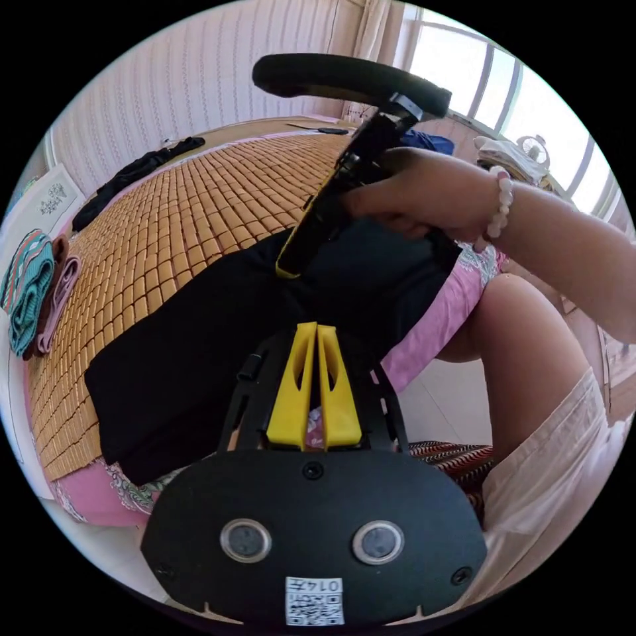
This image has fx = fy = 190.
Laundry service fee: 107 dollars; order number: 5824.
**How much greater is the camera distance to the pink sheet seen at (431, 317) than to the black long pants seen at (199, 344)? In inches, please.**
2.6 in.

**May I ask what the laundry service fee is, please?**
The laundry service fee is 107 dollars.

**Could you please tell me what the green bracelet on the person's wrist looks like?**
The bracelet is actually not green; it is made of pale, whitish-pink beads.

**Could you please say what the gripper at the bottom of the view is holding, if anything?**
The yellow jaws at the bottom do not appear to be gripping anything, though they are right by the black fabric.

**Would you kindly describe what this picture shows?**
A wide-angle view shows a person using a hand-held gripper over dark fabric laid on a bed with a tan woven mat, with folded cloths to the left and a bright window to the right.

